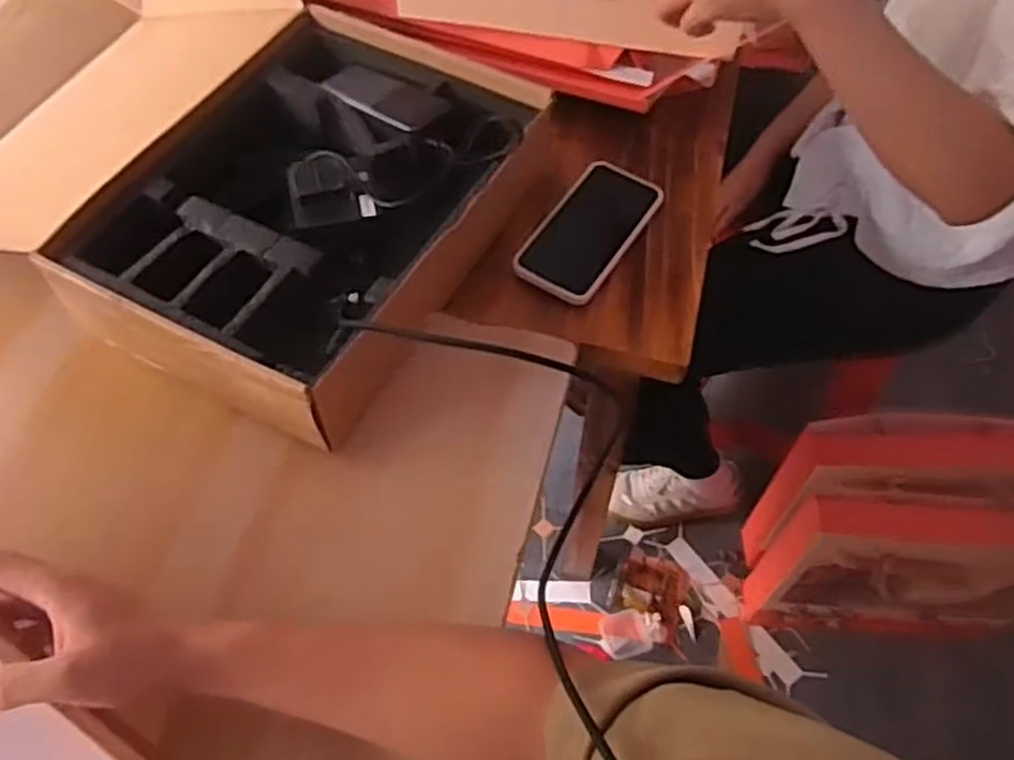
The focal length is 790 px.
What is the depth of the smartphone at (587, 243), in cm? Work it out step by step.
Opposite edges: (634, 174), (544, 293)
True size across the line of sight ~ 13.6 cm
Size in the image = sqrt((634 - 544)**2 + (293 - 174)**2) = 149 px
Depth = focal length * true size / size in the image = 790 * 13.6 / 149 = 72.1 cm
